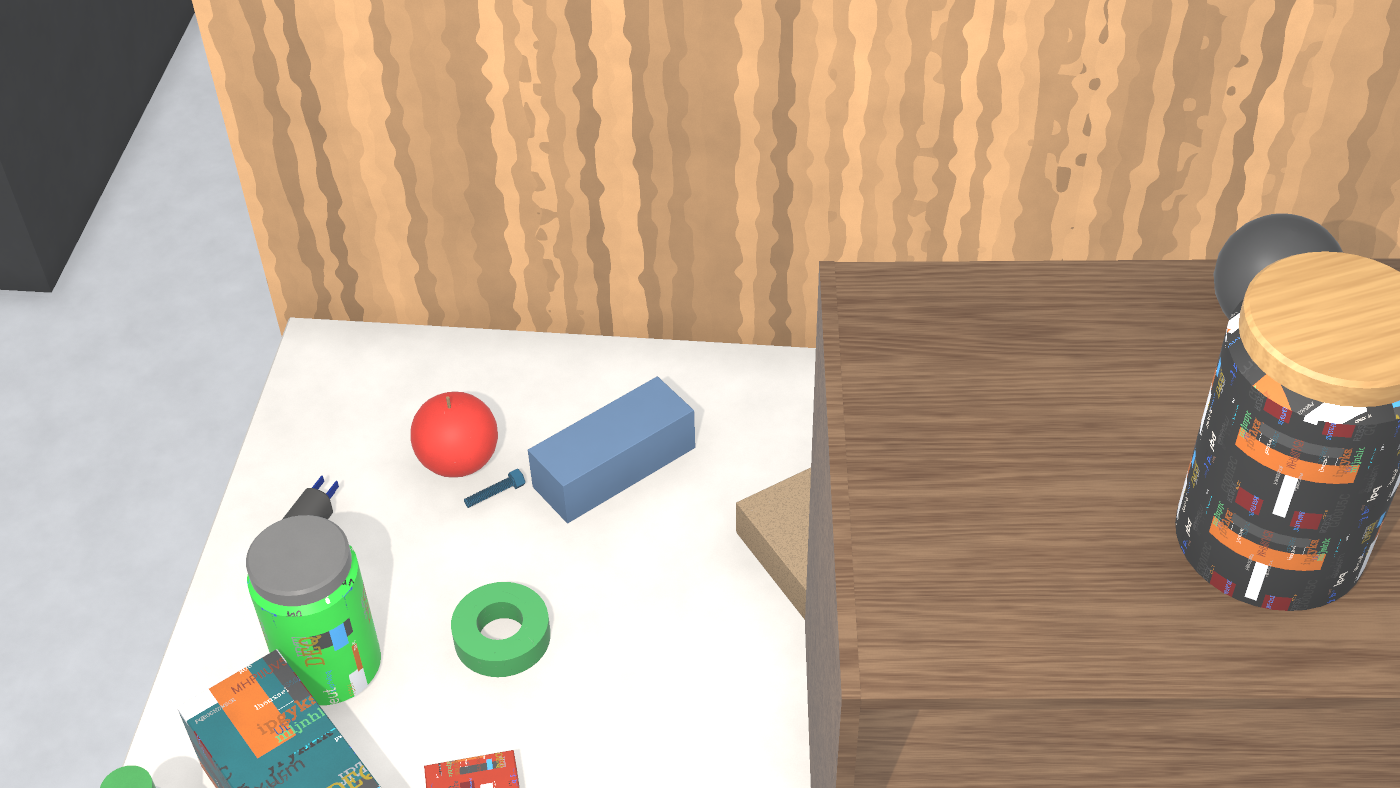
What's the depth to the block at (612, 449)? 130.0 cm
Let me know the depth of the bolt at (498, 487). 132.1 cm
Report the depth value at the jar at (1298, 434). 73.7 cm
